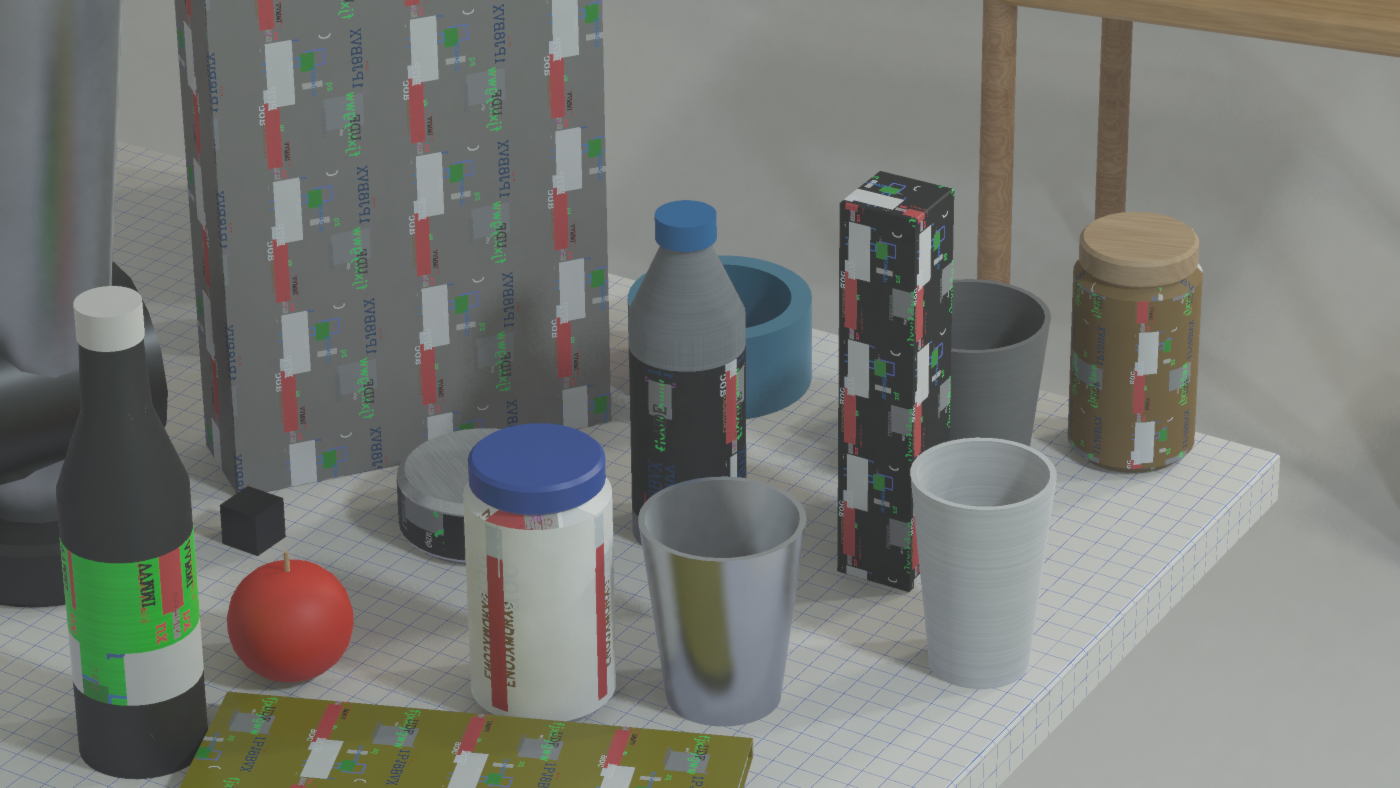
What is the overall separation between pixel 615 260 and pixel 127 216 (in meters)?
1.613

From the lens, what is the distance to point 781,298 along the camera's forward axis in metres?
2.382

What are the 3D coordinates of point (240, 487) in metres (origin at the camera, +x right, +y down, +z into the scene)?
(-0.233, 0.047, 2.272)

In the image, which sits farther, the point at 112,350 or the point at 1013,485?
the point at 1013,485

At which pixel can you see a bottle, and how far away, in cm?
(128,558), 199.3 cm

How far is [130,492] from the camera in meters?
1.982

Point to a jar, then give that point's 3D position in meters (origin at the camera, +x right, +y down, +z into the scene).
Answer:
(1135, 342), at (0.219, -0.026, 2.246)

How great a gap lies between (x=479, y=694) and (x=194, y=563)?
15.4cm

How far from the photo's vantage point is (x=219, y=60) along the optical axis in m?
2.159

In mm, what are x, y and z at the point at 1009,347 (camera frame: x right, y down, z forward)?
(152, -23, 2190)

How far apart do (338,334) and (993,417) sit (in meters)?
0.333

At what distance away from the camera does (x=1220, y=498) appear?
2265 mm

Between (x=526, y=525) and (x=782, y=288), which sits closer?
(x=526, y=525)

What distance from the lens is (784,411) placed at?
7.708 ft

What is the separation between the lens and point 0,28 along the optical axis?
6.590 ft

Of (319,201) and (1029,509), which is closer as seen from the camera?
(1029,509)

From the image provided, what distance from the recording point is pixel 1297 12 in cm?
350.9

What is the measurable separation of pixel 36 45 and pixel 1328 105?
8.523ft

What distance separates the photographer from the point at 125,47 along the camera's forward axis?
458.6cm
